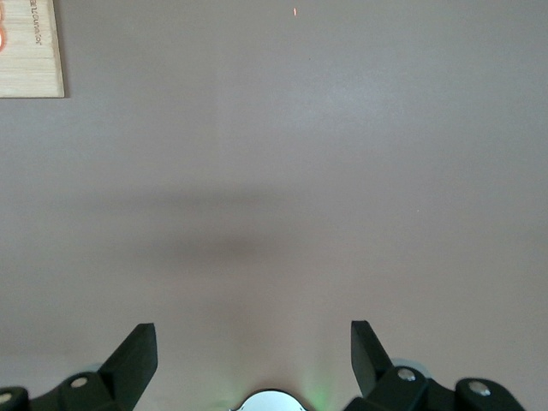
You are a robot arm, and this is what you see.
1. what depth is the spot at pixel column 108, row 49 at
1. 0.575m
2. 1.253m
1.
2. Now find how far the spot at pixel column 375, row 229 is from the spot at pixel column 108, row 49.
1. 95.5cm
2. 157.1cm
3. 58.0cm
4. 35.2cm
3.
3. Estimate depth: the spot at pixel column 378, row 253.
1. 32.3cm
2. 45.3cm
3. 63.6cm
3.
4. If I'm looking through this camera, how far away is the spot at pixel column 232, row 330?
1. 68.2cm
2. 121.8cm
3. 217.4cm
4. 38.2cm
1.
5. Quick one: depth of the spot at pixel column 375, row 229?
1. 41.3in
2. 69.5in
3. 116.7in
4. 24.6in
4.
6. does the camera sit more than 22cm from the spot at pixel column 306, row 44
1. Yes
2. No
1.
